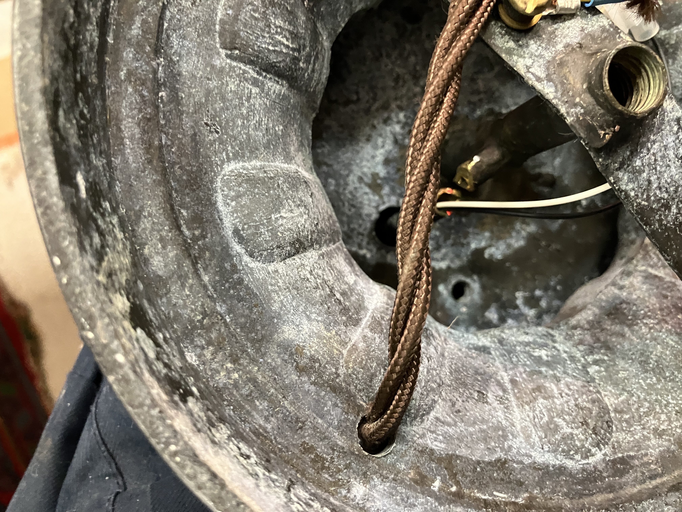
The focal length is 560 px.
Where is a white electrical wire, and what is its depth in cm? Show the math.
Position in the image: (522, 203)
Endpoints: (437, 207), (610, 187)
Span in the image = √((610 − 437)² + (207 − 187)²) = 174 px
Actual span ≈ 5.1 cm
Depth = focal length × actual span / span in the image = 560 × 5.1 / 174 = 16.4 cm
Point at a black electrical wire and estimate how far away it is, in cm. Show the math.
Position in the image: (537, 213)
Endpoints: (447, 211), (621, 203)
Span in the image = √((621 − 447)² + (211 − 203)²) = 174 px
Actual span ≈ 5.3 cm
Depth = focal length × actual span / span in the image = 560 × 5.3 / 174 = 17.1 cm
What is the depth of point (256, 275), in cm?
11.4
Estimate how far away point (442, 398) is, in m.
0.121
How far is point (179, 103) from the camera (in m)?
0.109
